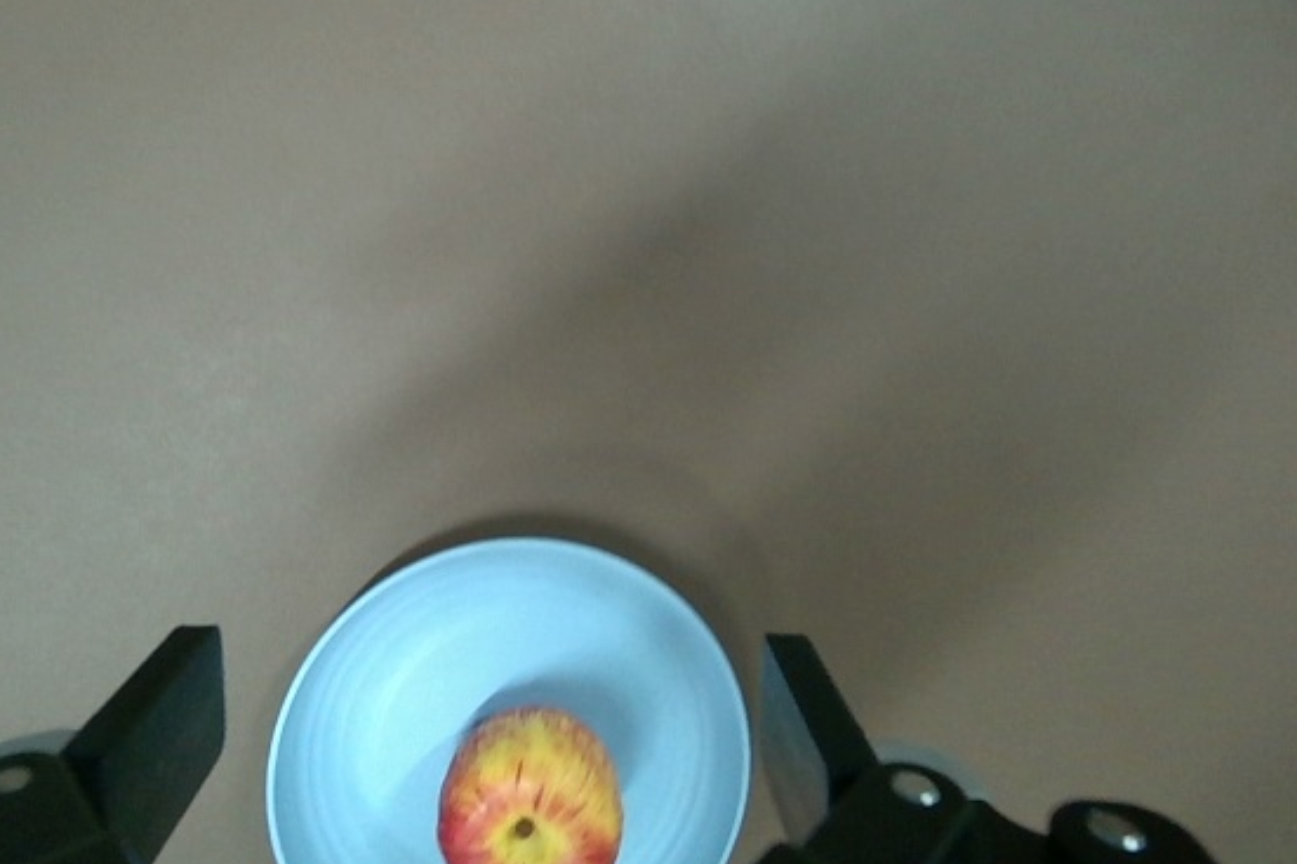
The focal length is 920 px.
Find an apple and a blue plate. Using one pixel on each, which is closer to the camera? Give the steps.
Apple: at (530, 796), depth ≈ 33.5 cm
Blue plate: at (488, 627), depth ≈ 38.9 cm
Depths: 33.5 < 38.9
Closer: apple
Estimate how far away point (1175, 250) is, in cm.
43.2
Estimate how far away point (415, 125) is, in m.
0.384
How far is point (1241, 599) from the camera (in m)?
0.443
